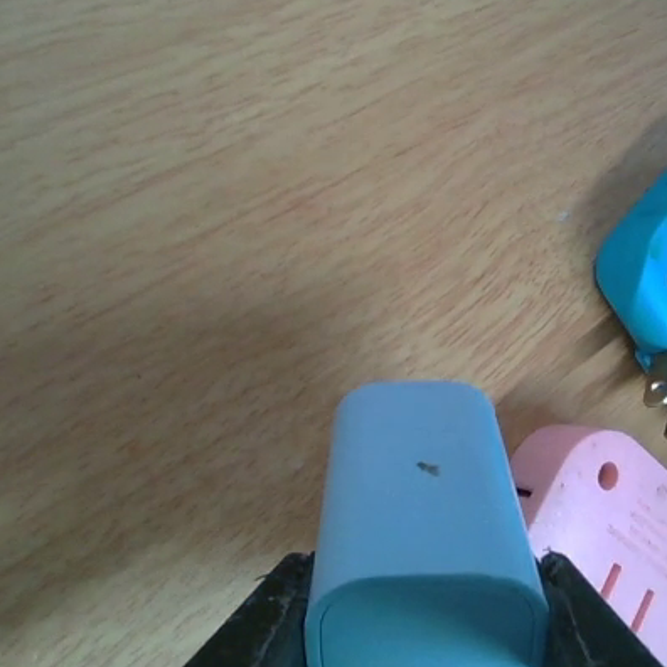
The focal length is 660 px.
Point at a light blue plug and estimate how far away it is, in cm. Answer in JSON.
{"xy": [425, 627], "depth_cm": 7.1}
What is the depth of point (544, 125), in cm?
14.9
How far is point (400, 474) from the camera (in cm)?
8.5
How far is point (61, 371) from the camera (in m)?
0.102
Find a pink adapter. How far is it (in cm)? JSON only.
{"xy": [602, 504], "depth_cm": 13.6}
